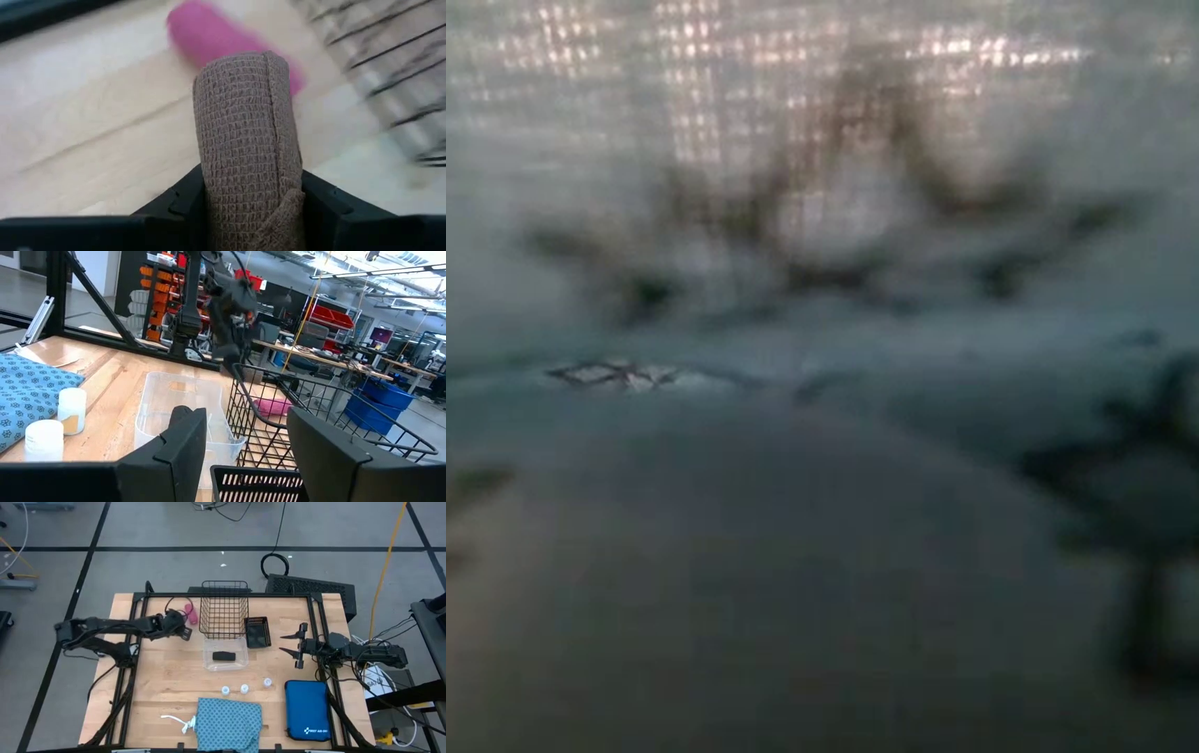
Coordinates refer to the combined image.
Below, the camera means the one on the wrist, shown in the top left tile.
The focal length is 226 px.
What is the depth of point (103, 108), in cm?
17.8
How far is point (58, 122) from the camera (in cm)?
17.4
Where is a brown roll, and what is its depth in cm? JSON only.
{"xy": [245, 139], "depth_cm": 7.7}
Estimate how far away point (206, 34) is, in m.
0.157
